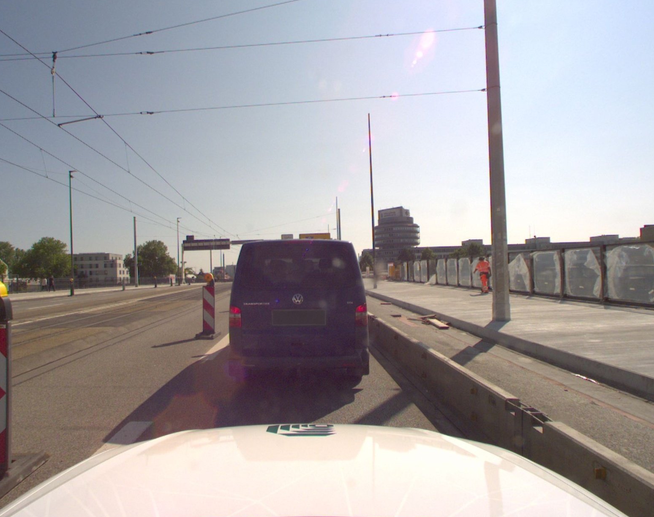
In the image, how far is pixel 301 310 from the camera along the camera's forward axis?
16.7 ft

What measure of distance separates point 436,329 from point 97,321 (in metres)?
9.41

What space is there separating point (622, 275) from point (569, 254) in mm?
2378

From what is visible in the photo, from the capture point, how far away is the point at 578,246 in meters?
15.0

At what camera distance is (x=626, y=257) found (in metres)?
13.0

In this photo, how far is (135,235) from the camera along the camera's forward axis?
55.3 metres

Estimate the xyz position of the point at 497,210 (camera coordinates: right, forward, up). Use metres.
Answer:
(4.19, 10.62, 1.17)

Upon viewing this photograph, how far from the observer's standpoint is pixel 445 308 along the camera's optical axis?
13.9 m

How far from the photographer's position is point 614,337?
7823 mm

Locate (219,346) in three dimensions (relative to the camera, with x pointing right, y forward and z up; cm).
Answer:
(-223, 815, -177)

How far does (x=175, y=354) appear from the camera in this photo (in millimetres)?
7371

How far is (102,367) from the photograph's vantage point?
628cm

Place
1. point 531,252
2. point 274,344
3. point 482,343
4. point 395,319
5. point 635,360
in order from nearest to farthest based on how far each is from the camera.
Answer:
point 274,344, point 635,360, point 482,343, point 395,319, point 531,252

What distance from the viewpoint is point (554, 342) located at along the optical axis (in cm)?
764

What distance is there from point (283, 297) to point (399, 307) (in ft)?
41.6

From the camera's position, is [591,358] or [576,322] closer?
[591,358]

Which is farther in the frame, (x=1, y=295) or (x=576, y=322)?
(x=1, y=295)

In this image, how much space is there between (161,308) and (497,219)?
11575 millimetres

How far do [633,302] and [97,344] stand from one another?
47.1 feet

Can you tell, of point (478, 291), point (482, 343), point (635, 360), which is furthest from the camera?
point (478, 291)

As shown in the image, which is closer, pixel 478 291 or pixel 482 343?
pixel 482 343

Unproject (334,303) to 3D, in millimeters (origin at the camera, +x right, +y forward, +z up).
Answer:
(74, 5143, -554)

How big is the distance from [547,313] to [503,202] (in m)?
3.33
